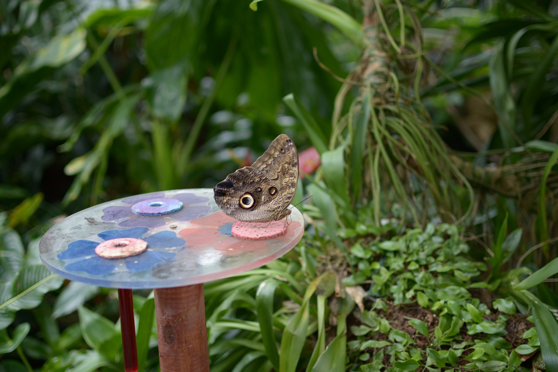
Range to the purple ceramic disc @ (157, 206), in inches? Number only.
33
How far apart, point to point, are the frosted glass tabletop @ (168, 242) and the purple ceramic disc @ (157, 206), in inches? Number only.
5
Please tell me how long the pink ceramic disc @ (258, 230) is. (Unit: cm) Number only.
7
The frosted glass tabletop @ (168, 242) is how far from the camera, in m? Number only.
0.72
